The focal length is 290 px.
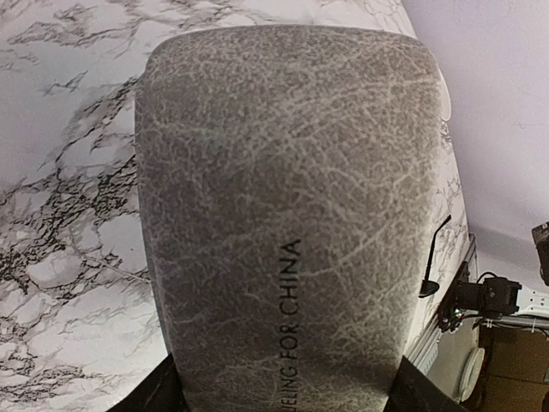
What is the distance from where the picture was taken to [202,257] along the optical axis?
5.9 centimetres

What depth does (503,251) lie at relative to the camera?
62.4 centimetres

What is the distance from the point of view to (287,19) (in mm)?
285

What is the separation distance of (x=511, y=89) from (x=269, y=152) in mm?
725

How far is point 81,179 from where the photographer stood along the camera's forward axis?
0.17 m

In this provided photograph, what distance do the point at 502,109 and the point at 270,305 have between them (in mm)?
731

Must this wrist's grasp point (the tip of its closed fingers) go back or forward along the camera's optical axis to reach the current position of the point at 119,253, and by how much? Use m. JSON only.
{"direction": "forward", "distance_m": 0.086}

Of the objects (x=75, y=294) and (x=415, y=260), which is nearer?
(x=415, y=260)

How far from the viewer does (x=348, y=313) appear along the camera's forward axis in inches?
2.42

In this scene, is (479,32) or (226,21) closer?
(226,21)

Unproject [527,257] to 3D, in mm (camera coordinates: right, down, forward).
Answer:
(662, 123, 575)

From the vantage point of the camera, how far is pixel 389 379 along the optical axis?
0.07 metres

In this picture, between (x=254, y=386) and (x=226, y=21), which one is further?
(x=226, y=21)

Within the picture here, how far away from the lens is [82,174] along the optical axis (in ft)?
0.54

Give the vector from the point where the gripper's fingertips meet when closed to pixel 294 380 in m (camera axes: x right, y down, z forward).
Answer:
(0.003, -0.009, -0.026)

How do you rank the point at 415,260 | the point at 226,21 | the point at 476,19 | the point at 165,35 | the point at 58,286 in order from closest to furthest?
1. the point at 415,260
2. the point at 58,286
3. the point at 165,35
4. the point at 226,21
5. the point at 476,19

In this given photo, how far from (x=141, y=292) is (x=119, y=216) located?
0.06 metres

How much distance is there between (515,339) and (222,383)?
143.80 inches

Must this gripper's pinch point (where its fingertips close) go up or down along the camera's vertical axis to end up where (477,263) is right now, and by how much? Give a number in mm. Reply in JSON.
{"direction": "down", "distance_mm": 94}

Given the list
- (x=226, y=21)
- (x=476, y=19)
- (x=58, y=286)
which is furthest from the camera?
(x=476, y=19)

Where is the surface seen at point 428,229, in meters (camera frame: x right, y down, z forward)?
(0.032, 0.004, 0.057)

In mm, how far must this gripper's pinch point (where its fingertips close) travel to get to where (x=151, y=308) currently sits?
137

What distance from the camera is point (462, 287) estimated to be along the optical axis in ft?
1.75

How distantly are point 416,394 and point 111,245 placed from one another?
19.3 centimetres

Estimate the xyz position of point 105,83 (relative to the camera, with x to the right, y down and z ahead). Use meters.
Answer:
(-0.128, -0.094, 0.173)

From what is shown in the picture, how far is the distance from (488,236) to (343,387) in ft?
2.62

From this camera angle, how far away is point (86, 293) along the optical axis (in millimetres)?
162
